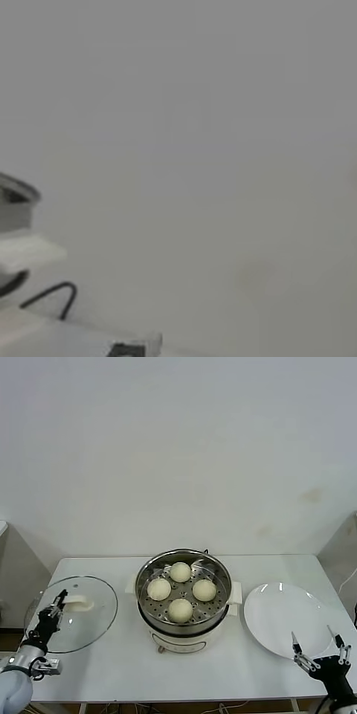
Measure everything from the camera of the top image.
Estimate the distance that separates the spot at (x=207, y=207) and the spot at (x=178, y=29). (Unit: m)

Approx. 0.242 metres

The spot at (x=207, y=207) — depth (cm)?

Approx. 70.9 centimetres

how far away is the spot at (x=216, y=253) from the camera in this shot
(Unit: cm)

Approx. 71.0 centimetres

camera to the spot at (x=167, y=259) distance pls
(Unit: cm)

Approx. 72.4 centimetres

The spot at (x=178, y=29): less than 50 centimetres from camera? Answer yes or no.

No

